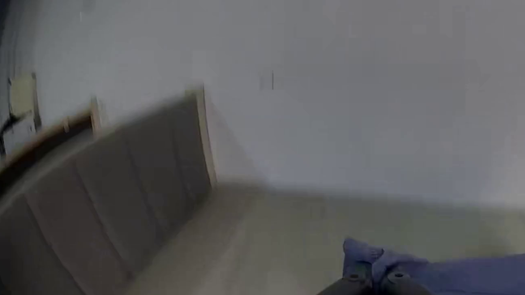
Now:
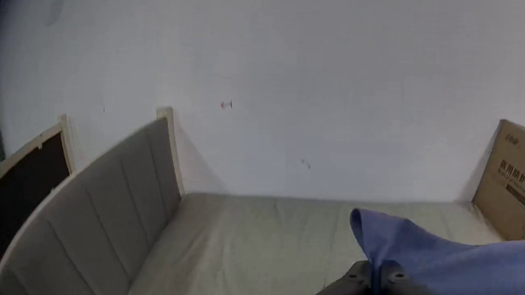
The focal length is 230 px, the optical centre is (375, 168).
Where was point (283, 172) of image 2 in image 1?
[334, 162]
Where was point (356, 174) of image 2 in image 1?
[427, 170]
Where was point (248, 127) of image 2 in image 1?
[293, 103]
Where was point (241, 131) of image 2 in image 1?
[283, 109]
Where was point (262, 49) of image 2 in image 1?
[312, 7]
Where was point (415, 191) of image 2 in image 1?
[495, 196]
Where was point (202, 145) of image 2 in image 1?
[238, 125]
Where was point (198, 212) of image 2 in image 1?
[228, 203]
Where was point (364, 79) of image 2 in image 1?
[442, 46]
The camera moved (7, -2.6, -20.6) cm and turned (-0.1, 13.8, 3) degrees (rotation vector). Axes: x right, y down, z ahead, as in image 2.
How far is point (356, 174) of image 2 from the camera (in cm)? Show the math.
Same point in image 1: (427, 170)
Lens distortion: small
With the camera's turn undone = (427, 170) rotated by (0.1, -13.8, -3) degrees = (371, 168)
Shift in x = 371 - 356 = 15 px
Pixels from centre = 371 - 375 = -4 px
Depth = (focal length × move right - pixels from centre × move ahead) / shift = (230 × 7 - (-4) × (-20.6)) / 15 = (1610 - 82.4) / 15 = 1527.6 / 15 = 101.8 cm
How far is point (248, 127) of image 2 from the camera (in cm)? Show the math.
Same point in image 1: (293, 103)
Lens distortion: too large to triangulate
Depth by eye ≈ 80.3 cm
